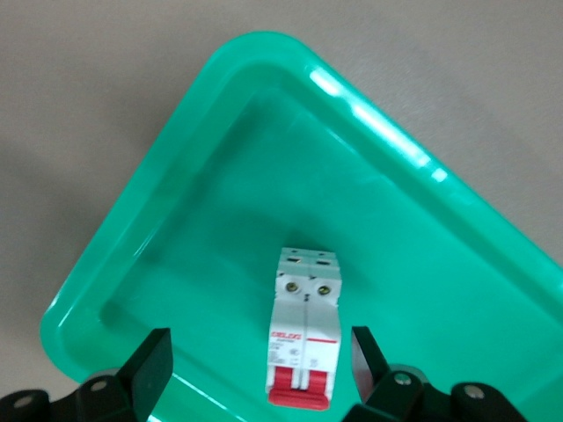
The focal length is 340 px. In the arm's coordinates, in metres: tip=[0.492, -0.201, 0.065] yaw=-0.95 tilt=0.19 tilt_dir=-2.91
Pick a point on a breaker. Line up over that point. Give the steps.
Breaker: at (303, 338)
Spot straight below the gripper: (273, 271)
Gap right in the image ≈ 0.020 m
Gap up in the image ≈ -0.002 m
Image right, in the arm's axes = (cos(yaw), sin(yaw)) = (cos(-0.95), sin(-0.95)) = (0.582, -0.813)
Image up, in the arm's axes = (-sin(yaw), cos(yaw)) = (0.813, 0.582)
Move = gap right * image right + gap up * image up = 0.020 * (0.582, -0.813) + (-0.002) * (0.813, 0.582) = (0.010, -0.017) m
New position = tip + move = (0.492, -0.201) + (0.010, -0.017) = (0.502, -0.218) m
Length of the move = sqrt(0.010^2 + (-0.017)^2) = 0.01972 m
Already lined up (within 0.02 m)? 0.01972 < 0.02, so yes
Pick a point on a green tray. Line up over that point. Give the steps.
Green tray: at (220, 133)
Spot straight below the gripper: (273, 271)
Gap right in the image ≈ -0.031 m
Gap up in the image ≈ 0.091 m
Image right, in the arm's axes = (cos(yaw), sin(yaw)) = (cos(-0.95), sin(-0.95)) = (0.582, -0.813)
Image up, in the arm's axes = (-sin(yaw), cos(yaw)) = (0.813, 0.582)
Move = gap right * image right + gap up * image up = -0.031 * (0.582, -0.813) + 0.091 * (0.813, 0.582) = (0.056, 0.078) m
New position = tip + move = (0.492, -0.201) + (0.056, 0.078) = (0.548, -0.123) m
Length of the move = sqrt(0.056^2 + 0.078^2) = 0.096 m
Already lined up (within 0.02 m)? 0.096 >= 0.02, so no
